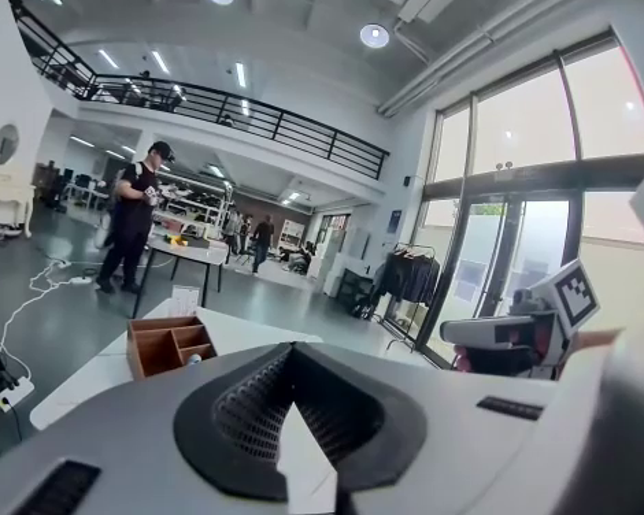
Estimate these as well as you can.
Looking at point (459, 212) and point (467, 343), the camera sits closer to point (467, 343).
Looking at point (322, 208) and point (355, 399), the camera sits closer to point (355, 399).
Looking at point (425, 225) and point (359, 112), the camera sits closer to point (425, 225).
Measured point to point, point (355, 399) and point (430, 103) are 5.20 m apart.
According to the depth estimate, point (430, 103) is 3.48 m from the camera.
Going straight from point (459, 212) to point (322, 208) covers 3.76 m.
